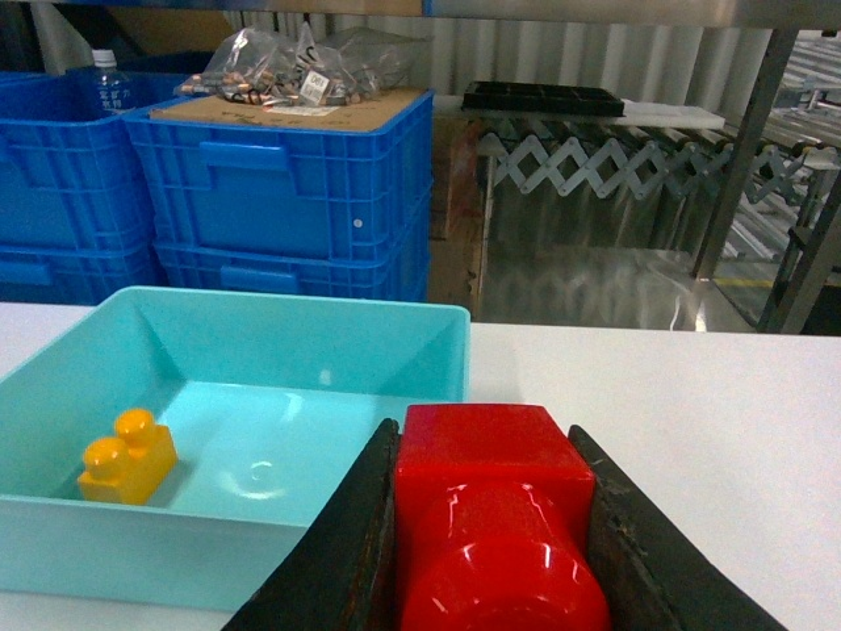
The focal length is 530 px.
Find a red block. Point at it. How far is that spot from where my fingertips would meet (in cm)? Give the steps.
Where the fingertips would meet: at (475, 447), depth ~ 10.1 cm
Red block: at (494, 492), depth ~ 7.9 cm
Forward = object depth - fingertip depth = 7.9 - 10.1 = -2.2 cm
Right of the fingertips ~ 0.1 cm
Down from the fingertips ~ 0.2 cm
Distance = sqrt(forward**2 + right**2 + down**2) = sqrt((-2.2)**2 + 0.1**2 + 0.2**2) = 2.2 cm
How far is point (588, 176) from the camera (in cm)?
147.2
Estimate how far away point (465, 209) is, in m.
1.185
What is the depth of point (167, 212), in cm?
66.9
